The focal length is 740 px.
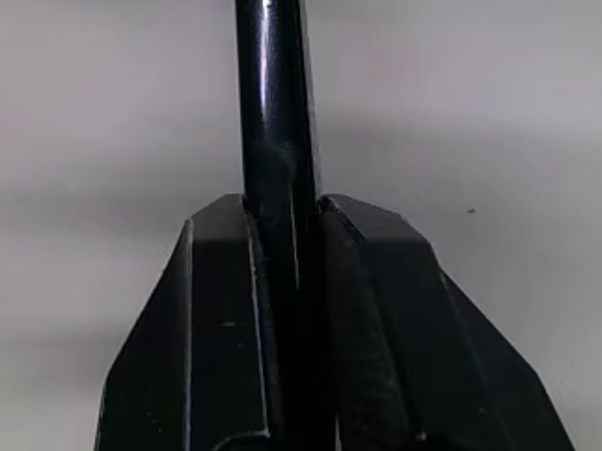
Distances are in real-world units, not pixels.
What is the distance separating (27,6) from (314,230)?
146 millimetres

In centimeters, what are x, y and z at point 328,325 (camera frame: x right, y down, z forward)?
(0.3, 1.1, 8.5)

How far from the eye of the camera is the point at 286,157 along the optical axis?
0.315 feet

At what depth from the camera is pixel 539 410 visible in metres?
0.068

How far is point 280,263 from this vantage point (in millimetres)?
91

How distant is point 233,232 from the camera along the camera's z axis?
8.5 cm

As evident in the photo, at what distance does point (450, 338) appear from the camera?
2.72 inches

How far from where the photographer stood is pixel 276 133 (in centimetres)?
9.7

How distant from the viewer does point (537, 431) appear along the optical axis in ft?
0.217

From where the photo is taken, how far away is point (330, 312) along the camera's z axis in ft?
0.277

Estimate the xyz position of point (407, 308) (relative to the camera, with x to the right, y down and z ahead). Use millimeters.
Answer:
(10, 8, 71)

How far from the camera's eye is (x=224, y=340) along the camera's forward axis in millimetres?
67

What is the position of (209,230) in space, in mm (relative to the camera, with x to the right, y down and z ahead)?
(-11, 1, 86)

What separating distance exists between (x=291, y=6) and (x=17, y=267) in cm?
10.5
